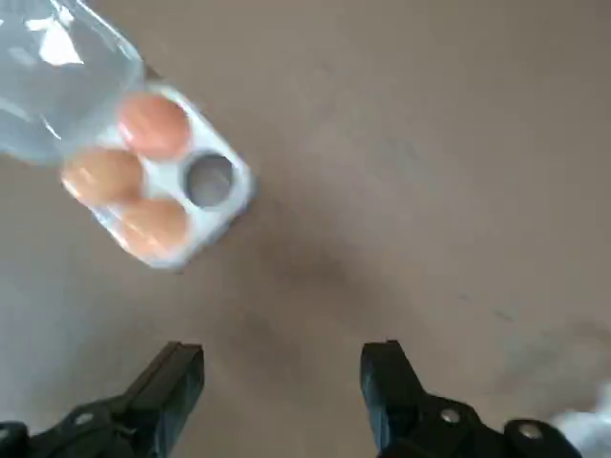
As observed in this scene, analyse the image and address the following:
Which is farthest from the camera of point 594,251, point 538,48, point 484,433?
point 594,251

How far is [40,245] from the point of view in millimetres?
300

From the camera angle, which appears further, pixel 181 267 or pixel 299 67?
pixel 181 267

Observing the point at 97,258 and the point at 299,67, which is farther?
the point at 97,258

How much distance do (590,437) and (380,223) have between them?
239 millimetres

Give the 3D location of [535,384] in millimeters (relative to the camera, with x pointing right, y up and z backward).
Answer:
(187, -125, -303)

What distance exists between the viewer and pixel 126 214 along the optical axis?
24.8 cm

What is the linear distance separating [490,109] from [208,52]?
8.33 inches

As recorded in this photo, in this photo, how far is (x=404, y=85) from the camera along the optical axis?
26.9 centimetres

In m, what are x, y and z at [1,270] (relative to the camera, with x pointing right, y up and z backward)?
(-0.255, -0.031, -0.304)

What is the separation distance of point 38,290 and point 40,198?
77mm

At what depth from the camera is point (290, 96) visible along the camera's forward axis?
0.27 metres

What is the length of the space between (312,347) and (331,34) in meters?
0.24

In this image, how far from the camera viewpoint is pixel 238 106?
27.6cm

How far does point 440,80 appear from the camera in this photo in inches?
10.54

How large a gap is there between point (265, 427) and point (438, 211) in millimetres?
234

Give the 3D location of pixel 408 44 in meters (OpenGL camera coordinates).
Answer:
(0.072, 0.136, -0.265)

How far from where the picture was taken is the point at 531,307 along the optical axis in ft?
0.96

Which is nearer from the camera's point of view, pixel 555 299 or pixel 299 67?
pixel 299 67

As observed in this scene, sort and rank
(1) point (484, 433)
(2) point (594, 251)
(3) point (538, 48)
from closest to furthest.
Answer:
(1) point (484, 433)
(3) point (538, 48)
(2) point (594, 251)

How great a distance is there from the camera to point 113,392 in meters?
0.32

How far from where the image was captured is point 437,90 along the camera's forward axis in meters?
0.27

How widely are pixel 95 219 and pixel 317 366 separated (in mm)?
217
